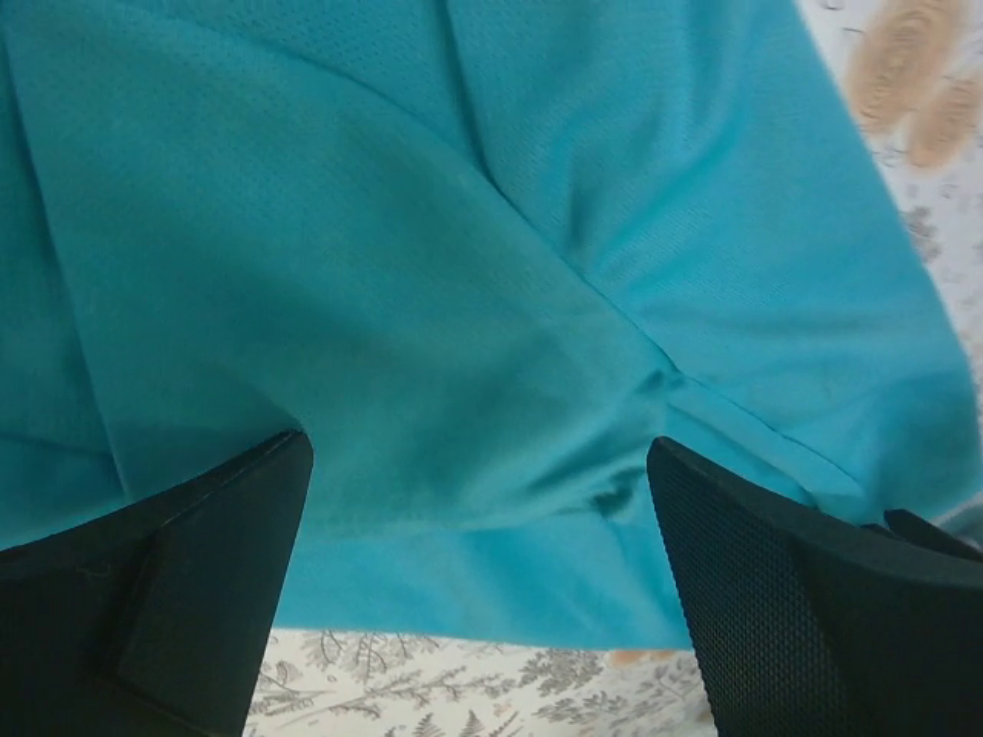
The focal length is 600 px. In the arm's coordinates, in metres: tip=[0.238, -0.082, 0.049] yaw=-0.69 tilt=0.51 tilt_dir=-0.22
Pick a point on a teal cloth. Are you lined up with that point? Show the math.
Teal cloth: pixel (489, 244)
Spot straight below the gripper: (445, 405)
Offset right in the picture ≈ 0.013 m
Offset up in the picture ≈ 0.043 m
Picture right, in the arm's axes = (cos(yaw), sin(yaw)) = (cos(-0.69), sin(-0.69)) = (0.771, -0.637)
Picture up, in the arm's axes = (-sin(yaw), cos(yaw)) = (0.637, 0.771)
Move = offset right × picture right + offset up × picture up = 0.013 × (0.771, -0.637) + 0.043 × (0.637, 0.771) = (0.037, 0.025) m
New position = tip + move = (0.238, -0.082) + (0.037, 0.025) = (0.275, -0.057) m
Length of the move = √(0.037² + 0.025²) = 0.045 m
Lined up (within 0.02 m)? 0.045 ≥ 0.02, so no
